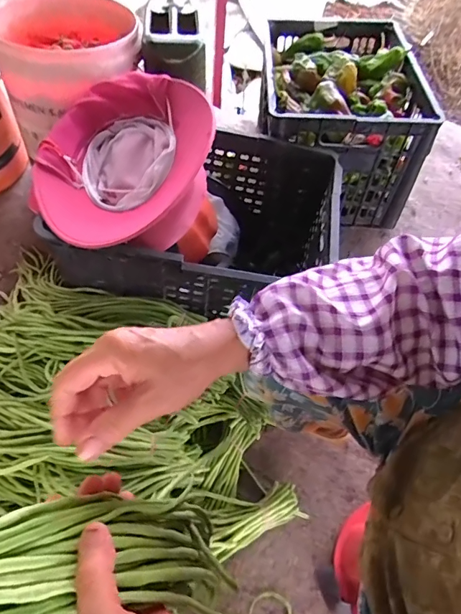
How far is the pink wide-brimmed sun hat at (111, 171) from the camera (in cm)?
69.1
